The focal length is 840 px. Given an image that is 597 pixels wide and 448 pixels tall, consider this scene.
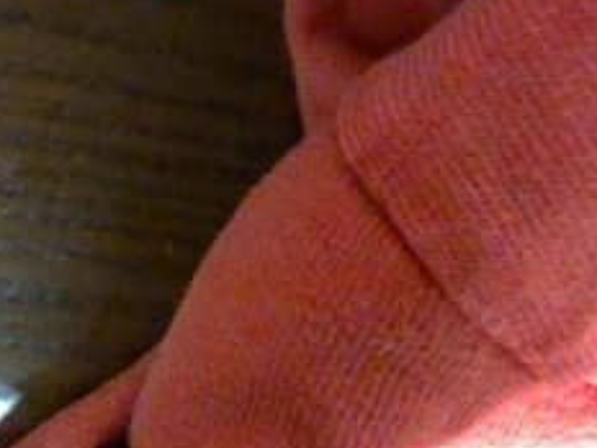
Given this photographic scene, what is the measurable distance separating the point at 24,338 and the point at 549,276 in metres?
0.06

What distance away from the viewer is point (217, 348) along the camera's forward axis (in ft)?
0.28

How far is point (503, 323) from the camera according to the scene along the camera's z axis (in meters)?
0.09

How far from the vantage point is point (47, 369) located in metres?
0.09

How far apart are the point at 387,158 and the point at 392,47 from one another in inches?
0.54

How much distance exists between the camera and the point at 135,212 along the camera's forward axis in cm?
8.9

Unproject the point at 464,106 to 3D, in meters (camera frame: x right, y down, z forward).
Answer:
(0.015, -0.011, 0.081)

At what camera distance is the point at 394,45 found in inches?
3.49

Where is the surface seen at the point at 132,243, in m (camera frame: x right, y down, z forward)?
(-0.018, 0.002, 0.091)

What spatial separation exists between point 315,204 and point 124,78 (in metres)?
0.02

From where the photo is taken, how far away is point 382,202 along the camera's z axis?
83mm

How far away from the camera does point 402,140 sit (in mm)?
82

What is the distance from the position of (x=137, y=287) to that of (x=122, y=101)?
0.85 inches

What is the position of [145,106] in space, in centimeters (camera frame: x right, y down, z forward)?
(-1.6, -1.2, 8.5)

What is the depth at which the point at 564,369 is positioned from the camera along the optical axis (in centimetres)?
9.4

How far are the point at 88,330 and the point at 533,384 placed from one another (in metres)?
0.05

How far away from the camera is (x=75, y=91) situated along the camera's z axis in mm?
82
